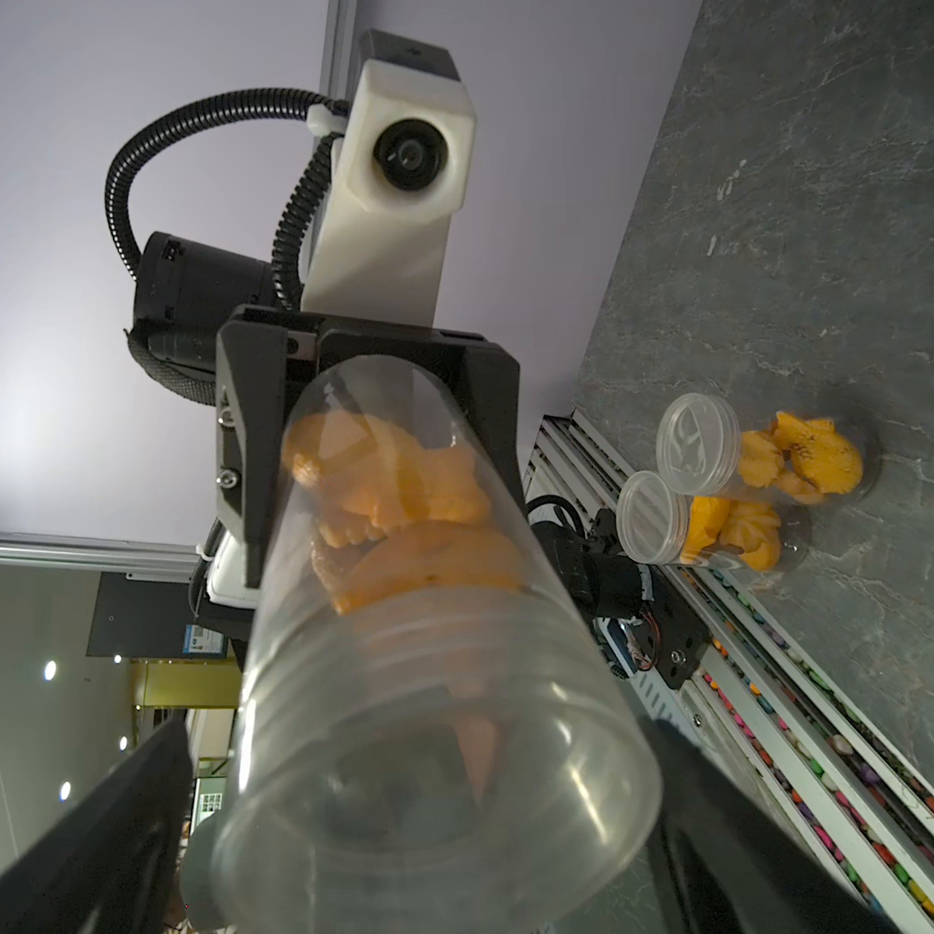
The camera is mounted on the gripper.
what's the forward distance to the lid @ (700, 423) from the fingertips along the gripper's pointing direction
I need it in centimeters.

approx. 25.5 cm

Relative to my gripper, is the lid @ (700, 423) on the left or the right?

right

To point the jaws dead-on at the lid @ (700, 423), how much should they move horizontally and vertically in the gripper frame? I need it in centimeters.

right: 18.7 cm, down: 4.9 cm

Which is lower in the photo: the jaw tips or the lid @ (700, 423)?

the jaw tips

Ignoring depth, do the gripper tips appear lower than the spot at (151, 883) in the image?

no

